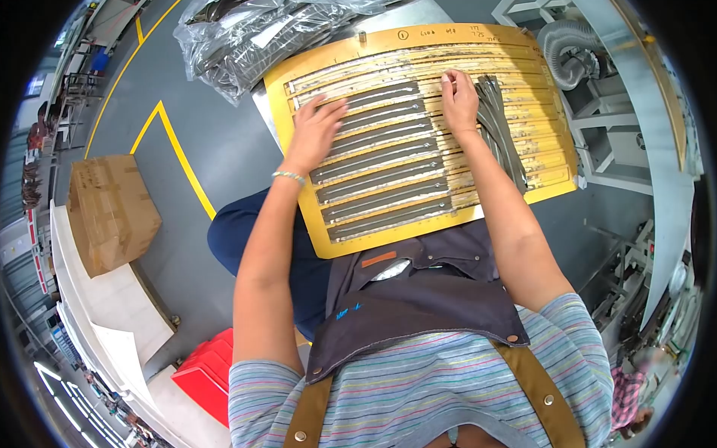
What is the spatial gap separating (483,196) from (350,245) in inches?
10.87

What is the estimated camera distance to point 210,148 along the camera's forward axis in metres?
0.994

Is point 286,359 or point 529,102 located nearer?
point 286,359

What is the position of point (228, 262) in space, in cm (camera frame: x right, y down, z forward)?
(-26.4, 7.6, 41.4)

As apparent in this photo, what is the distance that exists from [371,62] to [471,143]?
0.258 m

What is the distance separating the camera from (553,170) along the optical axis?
412mm

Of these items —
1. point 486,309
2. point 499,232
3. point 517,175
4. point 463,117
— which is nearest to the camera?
point 486,309

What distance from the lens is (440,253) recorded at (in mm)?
448

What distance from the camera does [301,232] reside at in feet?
1.545

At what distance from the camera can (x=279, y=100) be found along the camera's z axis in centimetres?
41.6

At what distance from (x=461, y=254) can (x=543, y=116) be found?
41.1 centimetres

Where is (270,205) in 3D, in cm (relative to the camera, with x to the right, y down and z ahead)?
(-14.3, -3.1, 35.9)

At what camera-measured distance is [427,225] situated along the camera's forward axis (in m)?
0.455

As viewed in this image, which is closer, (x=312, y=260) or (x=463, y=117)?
(x=463, y=117)

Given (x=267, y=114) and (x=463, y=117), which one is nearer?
(x=463, y=117)

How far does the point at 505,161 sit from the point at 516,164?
2.7cm

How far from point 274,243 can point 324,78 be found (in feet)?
1.116

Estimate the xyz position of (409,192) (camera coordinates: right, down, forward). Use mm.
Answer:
(100, -63, 452)

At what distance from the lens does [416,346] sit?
0.707 ft

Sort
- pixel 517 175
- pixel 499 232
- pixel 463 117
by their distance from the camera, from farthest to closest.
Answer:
pixel 517 175 → pixel 463 117 → pixel 499 232

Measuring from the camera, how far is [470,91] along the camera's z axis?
13.22 inches

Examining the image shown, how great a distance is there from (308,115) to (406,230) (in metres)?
0.294

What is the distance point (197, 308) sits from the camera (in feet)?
4.087
